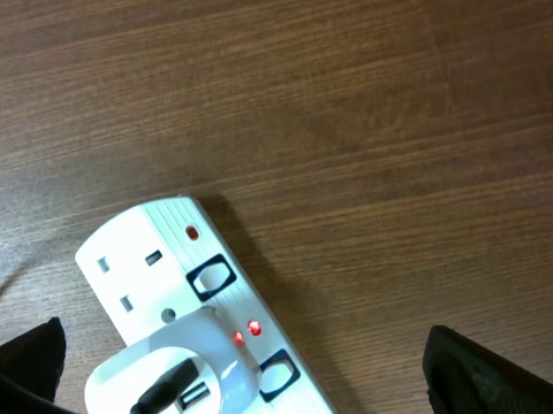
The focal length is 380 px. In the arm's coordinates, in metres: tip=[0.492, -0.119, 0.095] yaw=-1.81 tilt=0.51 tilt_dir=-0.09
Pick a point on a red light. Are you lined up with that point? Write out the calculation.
Red light: at (255, 328)
Where the gripper would land: (261, 292)
Error right in the image ≈ -0.002 m
Error up in the image ≈ -0.016 m
Image right, in the arm's axes = (cos(yaw), sin(yaw)) = (cos(-1.81), sin(-1.81)) = (-0.237, -0.972)
Image up, in the arm's axes = (-sin(yaw), cos(yaw)) = (0.972, -0.237)
Move = error right × image right + error up × image up = -0.002 × (-0.237, -0.972) + (-0.016) × (0.972, -0.237) = (-0.015, 0.006) m
Goal = tip + move = (0.492, -0.119) + (-0.015, 0.006) = (0.477, -0.113) m
Distance to move = √((-0.015)² + 0.006²) = 0.016 m
Lined up (within 0.02 m)? 0.016 < 0.02, so yes
